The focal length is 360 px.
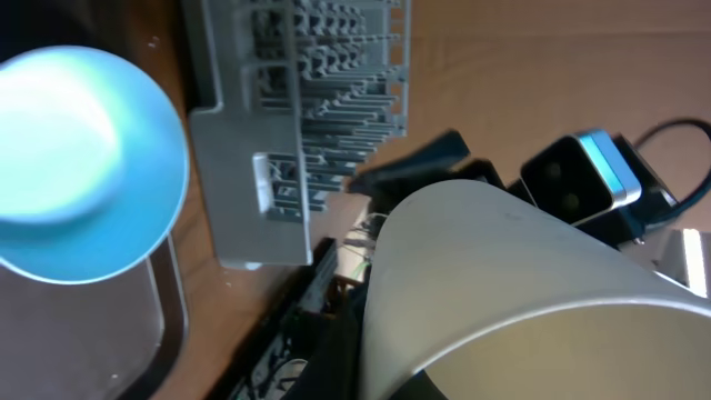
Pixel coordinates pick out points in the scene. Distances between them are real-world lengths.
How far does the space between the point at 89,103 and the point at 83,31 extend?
0.044 metres

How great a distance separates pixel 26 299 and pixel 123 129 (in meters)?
0.112

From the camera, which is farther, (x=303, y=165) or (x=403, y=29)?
(x=403, y=29)

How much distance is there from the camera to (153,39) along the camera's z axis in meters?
0.262

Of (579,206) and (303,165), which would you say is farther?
(303,165)

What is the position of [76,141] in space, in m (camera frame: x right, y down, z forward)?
(-0.170, -0.035, 0.214)

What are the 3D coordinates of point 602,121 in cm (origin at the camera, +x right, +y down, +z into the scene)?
(52.8, -17.1, 77.3)

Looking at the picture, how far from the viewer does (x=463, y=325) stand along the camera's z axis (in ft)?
0.203

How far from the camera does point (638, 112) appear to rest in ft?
2.451

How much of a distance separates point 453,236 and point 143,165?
223 millimetres

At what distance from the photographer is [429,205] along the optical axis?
0.409ft

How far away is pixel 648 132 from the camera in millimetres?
758

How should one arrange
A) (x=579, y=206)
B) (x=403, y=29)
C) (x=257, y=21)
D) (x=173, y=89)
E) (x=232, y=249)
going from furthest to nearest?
(x=403, y=29), (x=232, y=249), (x=173, y=89), (x=257, y=21), (x=579, y=206)

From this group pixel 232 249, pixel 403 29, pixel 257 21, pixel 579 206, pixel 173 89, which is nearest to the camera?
pixel 579 206

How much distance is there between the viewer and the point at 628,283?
0.064 m

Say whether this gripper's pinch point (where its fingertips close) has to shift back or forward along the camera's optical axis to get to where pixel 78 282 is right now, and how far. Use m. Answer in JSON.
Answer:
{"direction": "forward", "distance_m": 0.083}

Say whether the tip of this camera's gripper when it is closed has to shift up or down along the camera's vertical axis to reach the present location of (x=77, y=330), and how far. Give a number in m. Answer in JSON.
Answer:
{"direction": "down", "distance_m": 0.050}

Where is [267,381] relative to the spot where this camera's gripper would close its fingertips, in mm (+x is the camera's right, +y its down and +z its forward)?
(-112, 190, 349)

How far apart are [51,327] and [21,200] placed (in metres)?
0.080

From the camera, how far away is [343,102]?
57.8 centimetres

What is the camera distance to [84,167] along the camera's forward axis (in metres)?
0.221

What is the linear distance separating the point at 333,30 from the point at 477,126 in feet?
1.462

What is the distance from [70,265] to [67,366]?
3.46 inches

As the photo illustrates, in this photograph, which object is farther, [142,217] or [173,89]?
[173,89]

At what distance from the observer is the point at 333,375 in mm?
61

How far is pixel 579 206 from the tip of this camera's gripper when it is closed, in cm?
14.5

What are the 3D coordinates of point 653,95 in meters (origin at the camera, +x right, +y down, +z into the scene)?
(0.603, -0.216, 0.730)
